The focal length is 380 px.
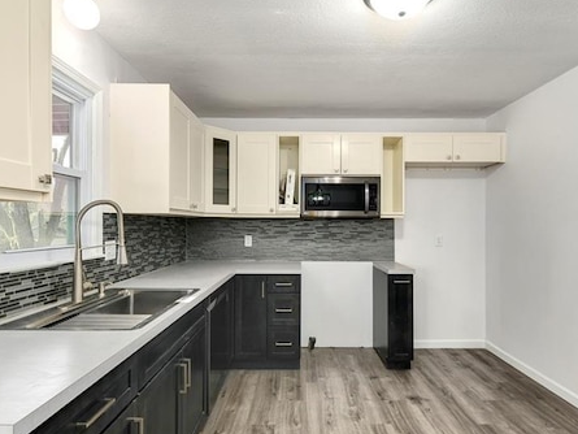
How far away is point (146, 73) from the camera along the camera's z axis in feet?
9.49

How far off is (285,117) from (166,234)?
5.51 ft

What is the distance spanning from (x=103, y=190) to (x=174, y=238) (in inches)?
54.1

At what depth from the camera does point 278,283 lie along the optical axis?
10.5 feet

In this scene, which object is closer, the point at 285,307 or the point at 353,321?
the point at 285,307

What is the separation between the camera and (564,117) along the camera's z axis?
9.15 feet

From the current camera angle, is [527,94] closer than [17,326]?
No

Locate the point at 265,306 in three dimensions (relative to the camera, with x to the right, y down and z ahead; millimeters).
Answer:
(-197, 764, 3195)

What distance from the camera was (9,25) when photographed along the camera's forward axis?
1.11 m

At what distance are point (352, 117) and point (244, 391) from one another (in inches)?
110

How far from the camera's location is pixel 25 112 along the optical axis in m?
1.14

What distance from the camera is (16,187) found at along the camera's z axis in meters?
1.09

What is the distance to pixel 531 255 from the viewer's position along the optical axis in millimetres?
3112

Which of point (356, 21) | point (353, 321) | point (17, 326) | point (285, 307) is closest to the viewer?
point (17, 326)

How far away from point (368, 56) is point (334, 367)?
2509 mm

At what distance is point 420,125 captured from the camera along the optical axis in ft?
13.0

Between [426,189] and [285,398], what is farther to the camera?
[426,189]

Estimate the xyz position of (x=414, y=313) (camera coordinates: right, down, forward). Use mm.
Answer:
(1319, 1018, 3879)

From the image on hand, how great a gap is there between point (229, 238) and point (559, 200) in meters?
2.92

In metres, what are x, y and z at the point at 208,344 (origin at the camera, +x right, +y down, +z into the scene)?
(-0.49, 0.79, 2.28)

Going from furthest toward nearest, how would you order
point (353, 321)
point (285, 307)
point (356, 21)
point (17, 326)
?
point (353, 321) → point (285, 307) → point (356, 21) → point (17, 326)

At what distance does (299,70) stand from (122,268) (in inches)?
72.2

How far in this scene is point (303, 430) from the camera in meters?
2.24
